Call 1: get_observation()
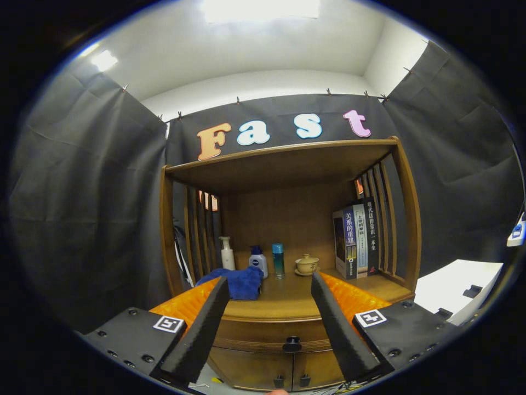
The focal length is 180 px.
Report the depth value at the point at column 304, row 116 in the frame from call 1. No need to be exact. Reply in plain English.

In camera coordinates, the point at column 304, row 116 in the frame from call 1 has a depth of 1230 millimeters.

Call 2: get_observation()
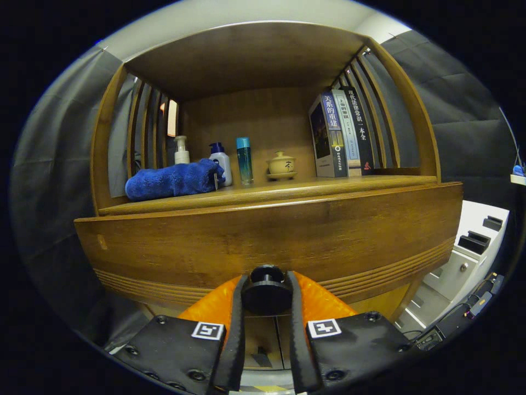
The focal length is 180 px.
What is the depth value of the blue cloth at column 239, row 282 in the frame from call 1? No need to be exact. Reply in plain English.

The distance from the camera to the blue cloth at column 239, row 282 in the frame from call 1 is 419 millimeters.

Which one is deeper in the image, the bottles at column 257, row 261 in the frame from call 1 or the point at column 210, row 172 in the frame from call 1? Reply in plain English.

Comparing how far the point at column 210, row 172 in the frame from call 1 and the bottles at column 257, row 261 in the frame from call 1 are from the camera, the farther is the bottles at column 257, row 261 in the frame from call 1.

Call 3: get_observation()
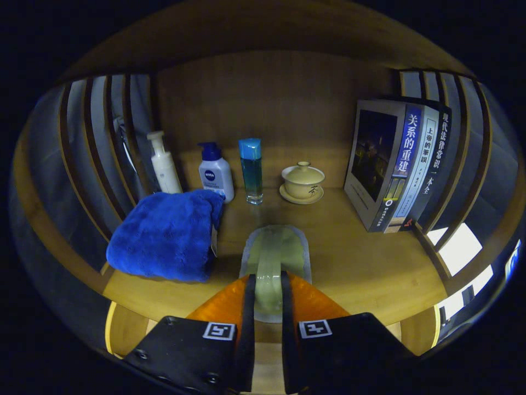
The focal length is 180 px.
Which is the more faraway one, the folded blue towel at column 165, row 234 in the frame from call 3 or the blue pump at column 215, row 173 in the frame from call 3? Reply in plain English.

Comparing the blue pump at column 215, row 173 in the frame from call 3 and the folded blue towel at column 165, row 234 in the frame from call 3, the more distant object is the blue pump.

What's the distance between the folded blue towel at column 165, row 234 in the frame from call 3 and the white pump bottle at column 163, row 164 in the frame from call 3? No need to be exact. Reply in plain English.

Going straight from the folded blue towel at column 165, row 234 in the frame from call 3 to the white pump bottle at column 163, row 164 in the frame from call 3 covers 196 millimeters.

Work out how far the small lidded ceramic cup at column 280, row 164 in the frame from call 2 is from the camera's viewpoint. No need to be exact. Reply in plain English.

As far as I can tell, the small lidded ceramic cup at column 280, row 164 in the frame from call 2 is 472 millimeters from the camera.

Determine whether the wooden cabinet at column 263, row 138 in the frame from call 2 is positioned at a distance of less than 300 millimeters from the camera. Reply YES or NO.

NO

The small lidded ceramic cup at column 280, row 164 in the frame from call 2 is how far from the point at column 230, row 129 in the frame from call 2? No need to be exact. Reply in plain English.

The point at column 230, row 129 in the frame from call 2 and the small lidded ceramic cup at column 280, row 164 in the frame from call 2 sit about 241 millimeters from each other.

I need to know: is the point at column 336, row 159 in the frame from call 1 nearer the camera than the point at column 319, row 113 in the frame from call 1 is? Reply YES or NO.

YES

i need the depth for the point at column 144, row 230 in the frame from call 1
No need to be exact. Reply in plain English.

The point at column 144, row 230 in the frame from call 1 sits 980 millimeters from the camera.

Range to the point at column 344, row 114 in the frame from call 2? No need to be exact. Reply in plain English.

Along the camera's viewing axis, the point at column 344, row 114 in the frame from call 2 is 355 millimeters out.

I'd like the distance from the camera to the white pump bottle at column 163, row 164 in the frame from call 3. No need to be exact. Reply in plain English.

The range from the camera to the white pump bottle at column 163, row 164 in the frame from call 3 is 329 millimeters.

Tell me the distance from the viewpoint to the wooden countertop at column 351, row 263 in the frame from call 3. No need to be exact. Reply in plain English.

Looking through the camera, the wooden countertop at column 351, row 263 in the frame from call 3 is about 224 millimeters away.

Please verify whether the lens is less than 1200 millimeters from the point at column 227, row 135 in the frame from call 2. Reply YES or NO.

YES

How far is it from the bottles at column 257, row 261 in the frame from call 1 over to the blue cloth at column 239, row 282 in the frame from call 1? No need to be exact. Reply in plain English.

The bottles at column 257, row 261 in the frame from call 1 and the blue cloth at column 239, row 282 in the frame from call 1 are 200 millimeters apart.

